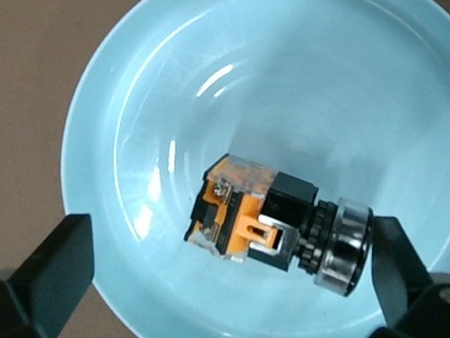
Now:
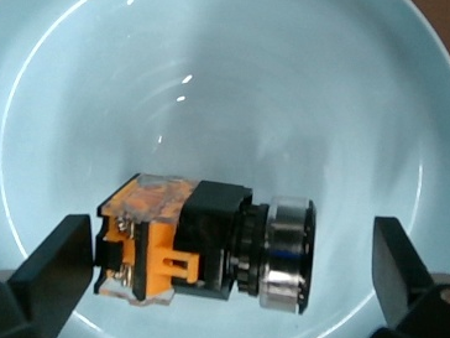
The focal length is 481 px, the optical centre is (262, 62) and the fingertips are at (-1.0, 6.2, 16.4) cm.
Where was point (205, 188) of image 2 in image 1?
[283, 178]
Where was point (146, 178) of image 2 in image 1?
[233, 159]
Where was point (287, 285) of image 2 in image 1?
[343, 271]
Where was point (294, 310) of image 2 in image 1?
[342, 293]
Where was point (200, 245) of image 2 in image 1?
[280, 222]
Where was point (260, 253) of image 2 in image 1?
[326, 239]
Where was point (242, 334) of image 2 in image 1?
[279, 307]
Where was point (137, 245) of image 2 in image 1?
[230, 210]
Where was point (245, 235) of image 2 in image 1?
[316, 223]
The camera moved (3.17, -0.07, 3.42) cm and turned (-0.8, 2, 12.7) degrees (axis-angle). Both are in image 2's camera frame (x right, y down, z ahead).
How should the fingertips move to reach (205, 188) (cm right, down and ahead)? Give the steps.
In image 1: (283, 178)
Lens distortion: small
Corrected for the turn = (283, 178) rotated by (0.8, -2, -12.7) degrees = (290, 165)
Shift in x = 290 - 205 = 85 px
Pixels from centre = 290 - 262 = 28 px
Depth = (focal length · move right - pixels from centre · move ahead) / shift = (481 · 3.17 - 28 · 3.42) / 85 = (1524.77 - 95.76) / 85 = 1429.01 / 85 = 16.8 cm
Right of the camera = (x - centre x) · depth / focal length = (205 - 262) · 16.8 / 481 = -2.0 cm
Down from the camera = (y - centre y) · depth / focal length = (188 - 62) · 16.8 / 481 = 4.4 cm
From the fingertips = (right, down, depth) - fingertips = (-2.0, 4.4, 16.8) - (-1.0, 6.2, 16.4) = (-1.0, -1.8, 0.4) cm
Between the fingers? no
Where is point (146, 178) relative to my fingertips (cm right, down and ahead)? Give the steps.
In image 1: (233, 159)
Lens distortion: small
Corrected for the turn = (233, 159) rotated by (0.8, -2, -12.7) degrees = (238, 158)
Shift in x = 238 - 146 = 92 px
Pixels from centre = 238 - 262 = -24 px
Depth = (focal length · move right - pixels from centre · move ahead) / shift = (481 · 3.17 - (-24) · 3.42) / 92 = (1524.77 - (-82.08)) / 92 = 1606.85 / 92 = 17.5 cm
Right of the camera = (x - centre x) · depth / focal length = (146 - 262) · 17.5 / 481 = -4.2 cm
Down from the camera = (y - centre y) · depth / focal length = (178 - 62) · 17.5 / 481 = 4.2 cm
From the fingertips = (right, down, depth) - fingertips = (-4.2, 4.2, 17.5) - (-1.0, 6.2, 16.4) = (-3.2, -2.0, 1.1) cm
Between the fingers? no
